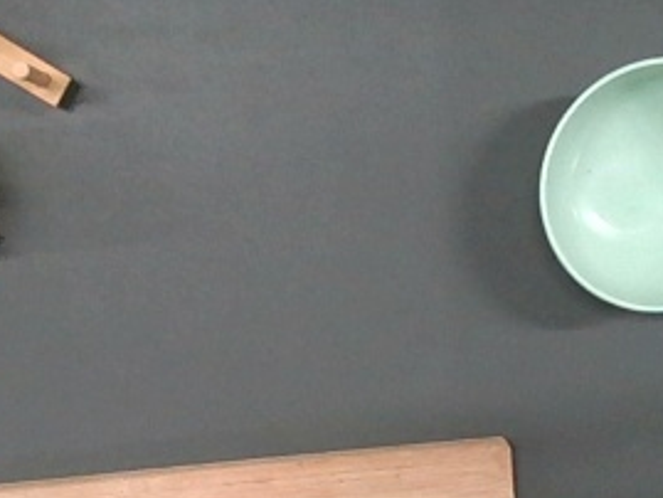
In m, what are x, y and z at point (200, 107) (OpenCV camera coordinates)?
(-0.076, -0.081, 0.572)

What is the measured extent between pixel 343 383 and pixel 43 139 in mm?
229

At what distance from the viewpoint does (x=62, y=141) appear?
0.57 meters

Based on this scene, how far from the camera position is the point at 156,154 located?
0.57 meters

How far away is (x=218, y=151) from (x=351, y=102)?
83mm

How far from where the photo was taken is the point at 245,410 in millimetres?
583

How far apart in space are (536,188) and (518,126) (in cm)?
3.7

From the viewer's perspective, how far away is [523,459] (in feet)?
1.92

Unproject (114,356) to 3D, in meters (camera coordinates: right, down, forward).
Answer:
(-0.133, 0.066, 0.580)

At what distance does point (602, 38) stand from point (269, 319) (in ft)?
0.83

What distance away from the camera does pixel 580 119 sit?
54.0cm

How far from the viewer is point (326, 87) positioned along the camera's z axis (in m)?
0.57

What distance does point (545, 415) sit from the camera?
0.58 m

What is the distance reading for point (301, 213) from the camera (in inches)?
22.67

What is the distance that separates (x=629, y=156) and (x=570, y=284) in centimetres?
8.1

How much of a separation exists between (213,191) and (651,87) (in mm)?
255

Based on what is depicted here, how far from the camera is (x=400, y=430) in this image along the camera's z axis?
58.4 cm

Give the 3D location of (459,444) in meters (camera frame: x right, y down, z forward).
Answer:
(0.078, 0.120, 0.573)
